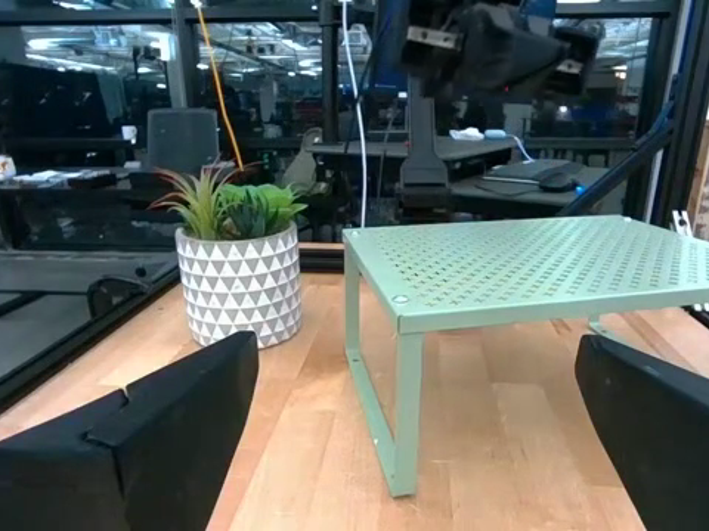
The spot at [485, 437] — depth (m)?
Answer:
The spot at [485, 437] has a depth from the camera of 0.380 m.
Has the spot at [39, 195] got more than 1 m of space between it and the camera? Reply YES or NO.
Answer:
YES
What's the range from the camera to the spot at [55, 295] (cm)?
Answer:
The estimated depth of the spot at [55, 295] from the camera is 296.8 cm.
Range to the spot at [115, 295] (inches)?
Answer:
The spot at [115, 295] appears at a camera distance of 25.2 in.
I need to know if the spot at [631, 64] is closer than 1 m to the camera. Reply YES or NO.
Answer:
NO
